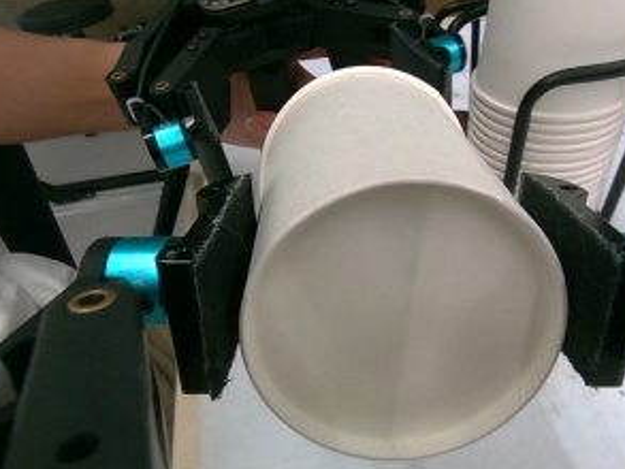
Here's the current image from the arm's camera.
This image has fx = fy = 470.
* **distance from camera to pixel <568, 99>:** 18.9 centimetres
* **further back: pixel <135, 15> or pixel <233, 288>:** pixel <135, 15>
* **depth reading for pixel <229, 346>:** 8.7 centimetres
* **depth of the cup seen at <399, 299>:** 7.8 centimetres
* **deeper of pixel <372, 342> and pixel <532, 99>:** pixel <532, 99>
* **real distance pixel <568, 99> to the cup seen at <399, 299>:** 16.2 centimetres
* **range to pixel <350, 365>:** 8.4 centimetres
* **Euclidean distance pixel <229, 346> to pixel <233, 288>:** 1.1 centimetres
